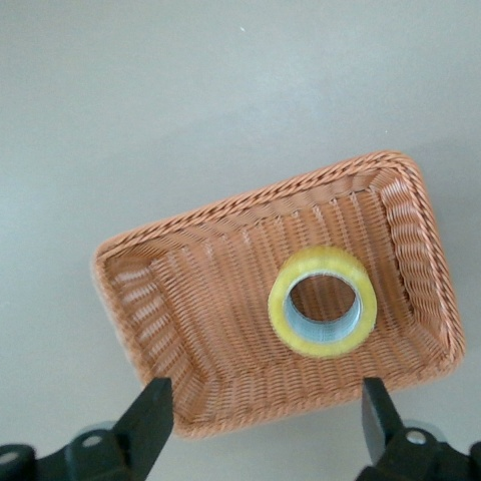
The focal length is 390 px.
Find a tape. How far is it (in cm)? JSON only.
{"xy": [322, 255], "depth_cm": 40.6}
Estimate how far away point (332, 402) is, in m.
0.42
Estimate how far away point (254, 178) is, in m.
0.43
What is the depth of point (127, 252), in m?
0.41
